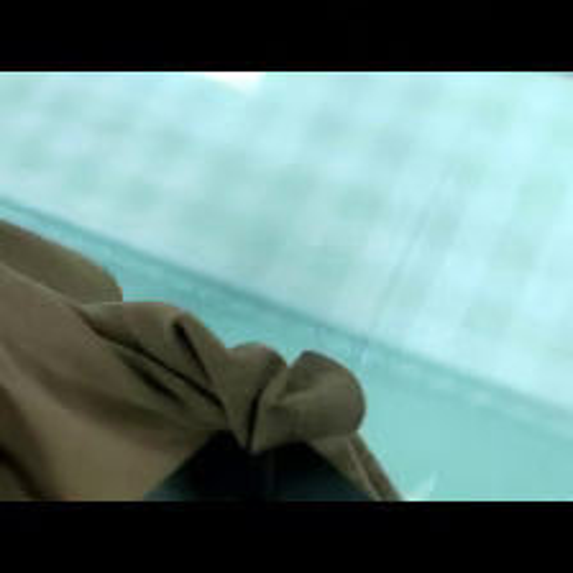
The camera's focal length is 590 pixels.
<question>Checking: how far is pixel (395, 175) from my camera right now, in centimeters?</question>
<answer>Pixel (395, 175) has a depth from the camera of 62.5 cm.</answer>
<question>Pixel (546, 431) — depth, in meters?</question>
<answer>Measured from the camera, pixel (546, 431) is 0.513 m away.</answer>
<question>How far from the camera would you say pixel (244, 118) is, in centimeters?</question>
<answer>The z-distance from the camera to pixel (244, 118) is 67.0 cm.</answer>
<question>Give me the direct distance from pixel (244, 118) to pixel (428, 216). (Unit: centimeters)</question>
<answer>The distance of pixel (244, 118) from pixel (428, 216) is about 23.6 cm.</answer>
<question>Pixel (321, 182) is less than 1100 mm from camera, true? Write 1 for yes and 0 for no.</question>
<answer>1</answer>
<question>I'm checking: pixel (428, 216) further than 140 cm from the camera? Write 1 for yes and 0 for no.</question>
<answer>0</answer>
